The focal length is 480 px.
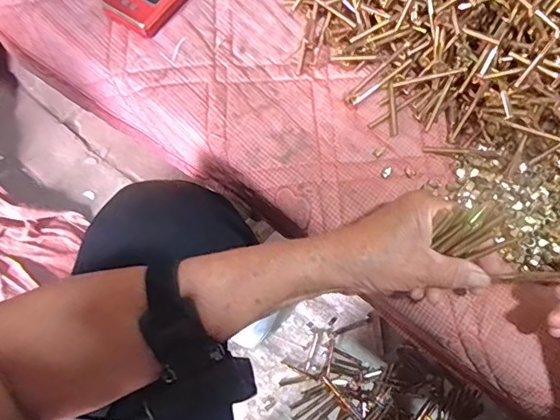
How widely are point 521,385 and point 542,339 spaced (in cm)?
4.1

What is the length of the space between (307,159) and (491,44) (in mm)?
188

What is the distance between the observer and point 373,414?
78.2 cm

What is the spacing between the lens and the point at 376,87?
45.0cm

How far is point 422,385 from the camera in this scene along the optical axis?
77.8 cm

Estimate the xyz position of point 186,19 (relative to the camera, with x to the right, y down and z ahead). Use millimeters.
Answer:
(-85, -185, 497)

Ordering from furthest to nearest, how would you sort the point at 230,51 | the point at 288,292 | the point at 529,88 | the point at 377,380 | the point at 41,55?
the point at 377,380
the point at 41,55
the point at 230,51
the point at 529,88
the point at 288,292

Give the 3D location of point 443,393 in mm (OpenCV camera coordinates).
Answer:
(280, 313, 773)

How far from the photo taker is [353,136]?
439 millimetres

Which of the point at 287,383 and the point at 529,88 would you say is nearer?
the point at 529,88

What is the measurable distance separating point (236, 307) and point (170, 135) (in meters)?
0.218

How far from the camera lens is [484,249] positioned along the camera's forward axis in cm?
33.2

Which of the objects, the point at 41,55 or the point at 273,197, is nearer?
the point at 273,197

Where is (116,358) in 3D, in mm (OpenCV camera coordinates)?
(-103, 98, 334)

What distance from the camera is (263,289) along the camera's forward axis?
33.4cm

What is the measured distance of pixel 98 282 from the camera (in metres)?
0.345

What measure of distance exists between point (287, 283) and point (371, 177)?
0.464 feet

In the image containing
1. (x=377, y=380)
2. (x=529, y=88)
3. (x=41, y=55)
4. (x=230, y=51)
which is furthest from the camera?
(x=377, y=380)

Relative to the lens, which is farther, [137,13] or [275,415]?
[275,415]

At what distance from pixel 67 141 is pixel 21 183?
0.116m

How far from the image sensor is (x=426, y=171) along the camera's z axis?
1.379 feet

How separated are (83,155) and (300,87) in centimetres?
66.4

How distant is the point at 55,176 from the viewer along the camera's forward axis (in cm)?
100.4
